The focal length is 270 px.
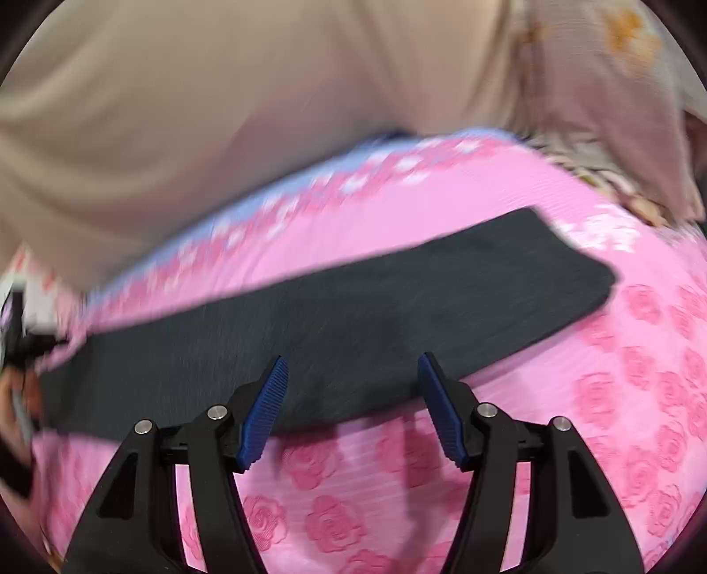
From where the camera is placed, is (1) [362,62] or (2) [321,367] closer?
(2) [321,367]

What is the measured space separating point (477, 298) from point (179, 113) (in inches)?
18.19

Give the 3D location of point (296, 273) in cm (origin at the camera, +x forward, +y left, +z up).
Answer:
(25.5, 5.3, 1.2)

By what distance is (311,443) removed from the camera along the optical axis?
0.437 feet

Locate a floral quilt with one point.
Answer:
(596, 111)

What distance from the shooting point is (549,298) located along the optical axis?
0.474 feet

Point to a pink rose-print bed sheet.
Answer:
[602,456]

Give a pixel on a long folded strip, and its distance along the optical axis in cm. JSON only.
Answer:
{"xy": [397, 309], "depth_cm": 18.3}

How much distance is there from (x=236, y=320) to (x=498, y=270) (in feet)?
0.72

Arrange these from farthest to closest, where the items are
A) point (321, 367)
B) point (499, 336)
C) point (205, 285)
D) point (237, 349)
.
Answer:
point (205, 285) > point (237, 349) > point (321, 367) > point (499, 336)

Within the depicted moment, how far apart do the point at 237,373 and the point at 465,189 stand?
296 millimetres

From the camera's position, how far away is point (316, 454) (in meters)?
0.13

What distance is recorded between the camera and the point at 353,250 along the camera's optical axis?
0.25 m

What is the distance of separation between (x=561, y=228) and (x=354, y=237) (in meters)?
0.21

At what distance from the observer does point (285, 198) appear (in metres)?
0.42

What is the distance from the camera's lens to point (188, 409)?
0.17 m

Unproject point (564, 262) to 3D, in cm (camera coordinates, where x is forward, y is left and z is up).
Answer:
(15.9, -16.0, 1.8)

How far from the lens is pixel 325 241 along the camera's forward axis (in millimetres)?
283

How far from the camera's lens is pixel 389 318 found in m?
0.18

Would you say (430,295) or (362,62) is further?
(362,62)
